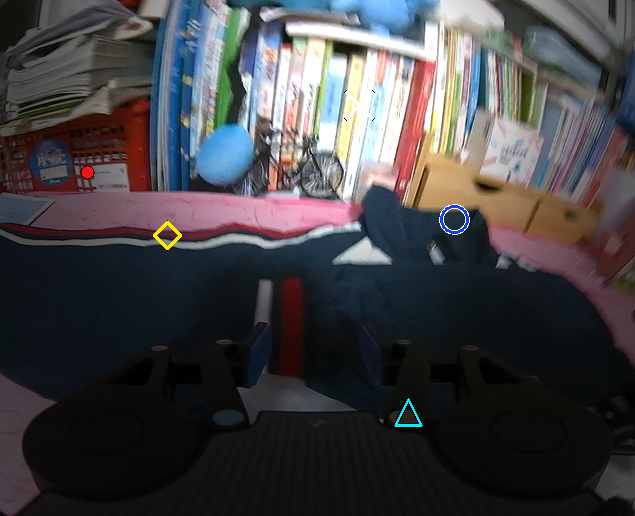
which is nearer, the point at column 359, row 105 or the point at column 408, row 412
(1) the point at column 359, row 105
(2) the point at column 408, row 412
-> 2
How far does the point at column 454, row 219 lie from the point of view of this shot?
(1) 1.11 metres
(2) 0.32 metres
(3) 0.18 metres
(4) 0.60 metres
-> 2
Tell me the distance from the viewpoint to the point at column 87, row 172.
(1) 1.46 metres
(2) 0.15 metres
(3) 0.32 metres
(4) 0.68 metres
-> 3
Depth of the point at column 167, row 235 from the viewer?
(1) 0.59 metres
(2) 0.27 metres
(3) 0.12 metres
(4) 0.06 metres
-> 2
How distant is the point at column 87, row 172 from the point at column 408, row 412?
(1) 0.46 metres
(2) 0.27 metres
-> 1
